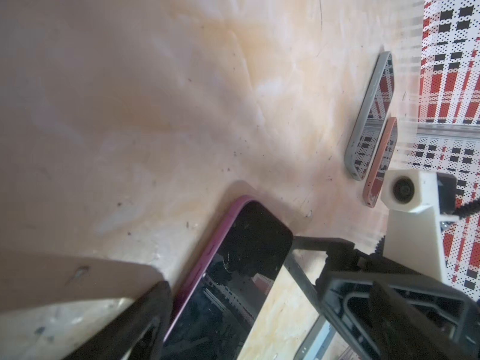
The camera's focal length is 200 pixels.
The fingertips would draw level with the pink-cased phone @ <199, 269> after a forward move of 1.2 centimeters.
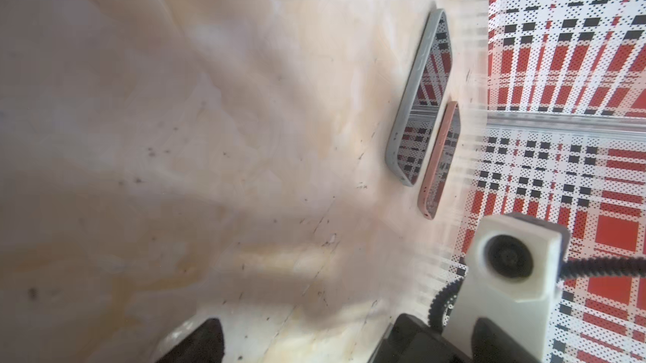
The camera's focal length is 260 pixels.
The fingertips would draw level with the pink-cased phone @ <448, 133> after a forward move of 27.4 centimeters.
